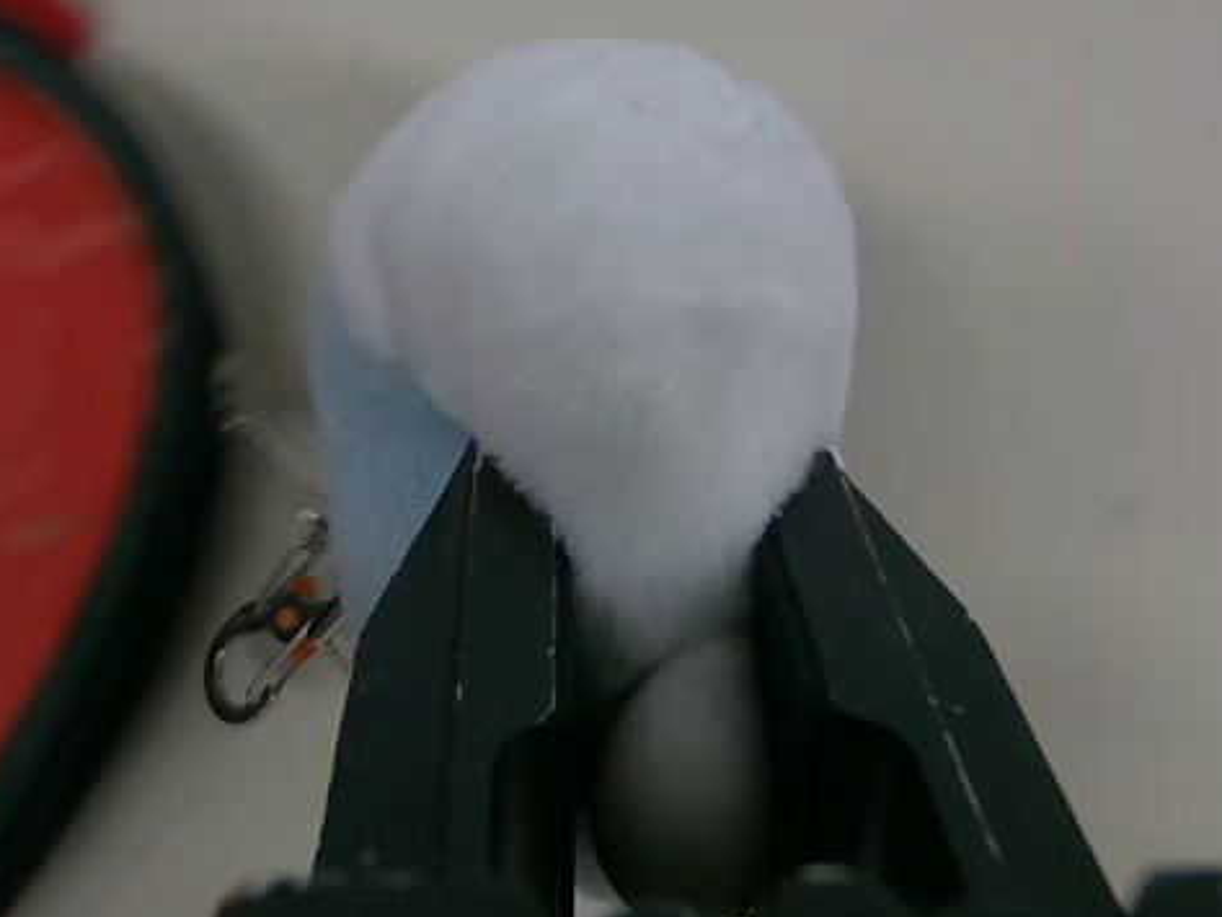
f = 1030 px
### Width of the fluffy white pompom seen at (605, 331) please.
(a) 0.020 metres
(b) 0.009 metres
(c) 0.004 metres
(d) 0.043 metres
(d)

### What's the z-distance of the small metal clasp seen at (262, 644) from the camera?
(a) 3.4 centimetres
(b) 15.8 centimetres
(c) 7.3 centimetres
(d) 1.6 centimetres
(b)

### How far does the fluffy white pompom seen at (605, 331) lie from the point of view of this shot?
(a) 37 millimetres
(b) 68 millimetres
(b)

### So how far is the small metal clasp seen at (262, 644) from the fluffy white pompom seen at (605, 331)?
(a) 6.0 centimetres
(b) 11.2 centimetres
(b)

